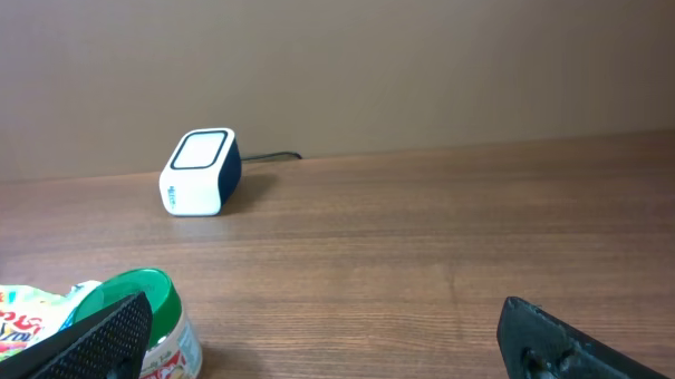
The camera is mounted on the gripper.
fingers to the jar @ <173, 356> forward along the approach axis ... 97 millimeters
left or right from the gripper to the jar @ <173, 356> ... left
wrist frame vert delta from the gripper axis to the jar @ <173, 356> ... down: 136 millimeters
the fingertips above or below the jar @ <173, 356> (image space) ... above
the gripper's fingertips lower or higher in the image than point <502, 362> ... higher
